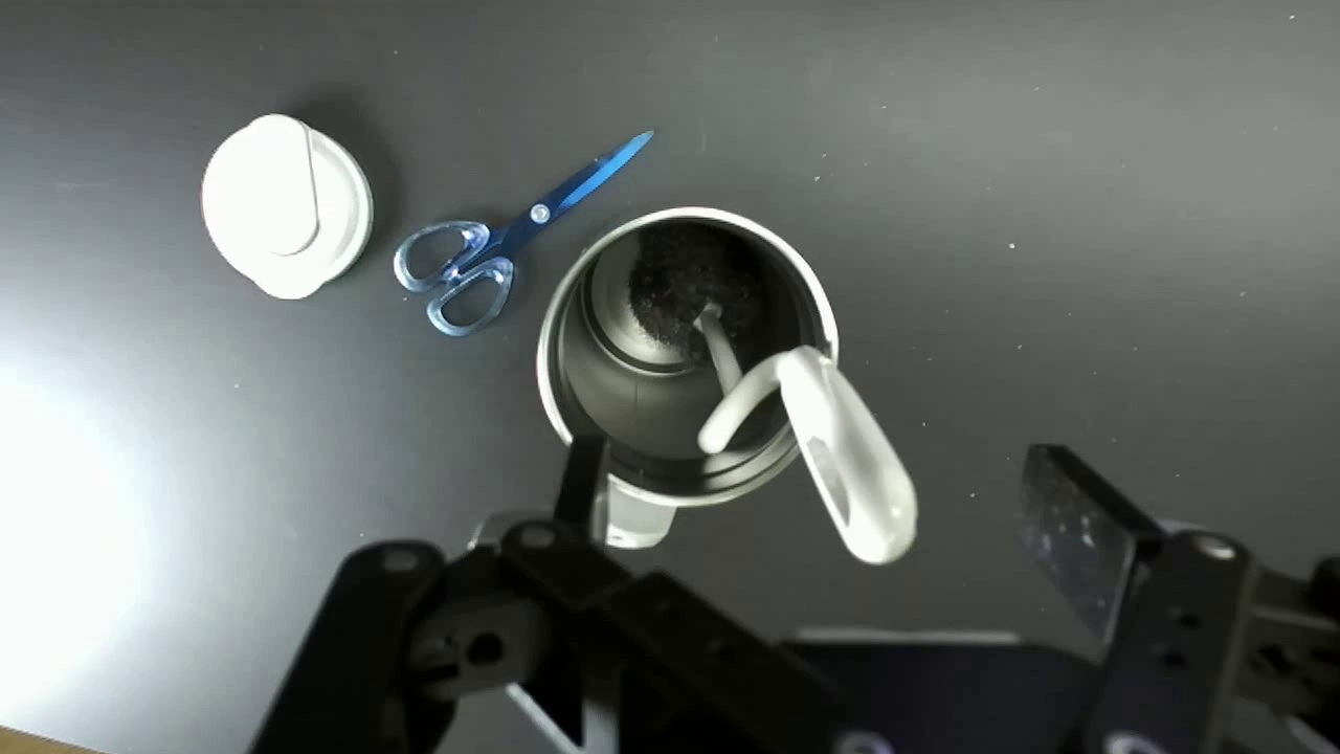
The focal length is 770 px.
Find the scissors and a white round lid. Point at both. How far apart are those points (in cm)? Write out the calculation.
Scissors: at (486, 258), depth ≈ 43.2 cm
White round lid: at (286, 195), depth ≈ 41.0 cm
Gap in the image plane ≈ 10.5 cm
Depth gap = 43.2 - 41.0 = 2.2 cm
Straight-line distance = sqrt(gap in the image plane^2 + depth gap^2) = sqrt(10.5^2 + 2.2^2) = 10.7 cm
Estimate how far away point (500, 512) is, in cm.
46.9
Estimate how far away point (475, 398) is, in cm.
45.4
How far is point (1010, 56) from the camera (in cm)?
42.5
